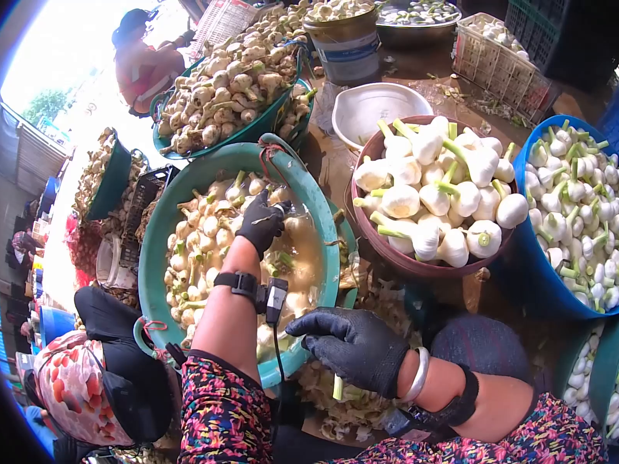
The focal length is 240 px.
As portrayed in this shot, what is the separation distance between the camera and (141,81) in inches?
36.58

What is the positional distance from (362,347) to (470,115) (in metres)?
1.06

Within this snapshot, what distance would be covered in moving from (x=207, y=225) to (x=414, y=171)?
18.68 inches

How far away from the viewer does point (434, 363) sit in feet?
0.56

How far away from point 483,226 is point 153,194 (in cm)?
141.5

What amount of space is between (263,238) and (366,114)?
572 millimetres

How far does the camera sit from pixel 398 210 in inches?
13.40

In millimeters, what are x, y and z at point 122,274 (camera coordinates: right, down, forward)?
(-843, 185, 810)

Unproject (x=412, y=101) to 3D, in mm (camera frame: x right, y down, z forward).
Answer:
(295, -394, 585)

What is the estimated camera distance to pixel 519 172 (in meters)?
0.35

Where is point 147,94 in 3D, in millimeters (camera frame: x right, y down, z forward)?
(-1020, -819, 1020)

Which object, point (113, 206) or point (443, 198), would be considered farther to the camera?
point (113, 206)

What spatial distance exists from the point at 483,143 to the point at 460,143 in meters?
0.04

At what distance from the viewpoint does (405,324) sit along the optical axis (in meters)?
0.57

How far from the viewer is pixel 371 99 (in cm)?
66.1

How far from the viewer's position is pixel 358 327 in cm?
19.5

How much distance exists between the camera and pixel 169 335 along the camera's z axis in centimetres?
47.1

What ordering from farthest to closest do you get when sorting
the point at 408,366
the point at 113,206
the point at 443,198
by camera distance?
1. the point at 113,206
2. the point at 443,198
3. the point at 408,366

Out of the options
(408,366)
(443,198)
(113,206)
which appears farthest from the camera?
(113,206)

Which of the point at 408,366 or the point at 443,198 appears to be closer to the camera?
the point at 408,366

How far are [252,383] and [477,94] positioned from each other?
1.33 meters

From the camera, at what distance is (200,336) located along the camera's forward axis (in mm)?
245
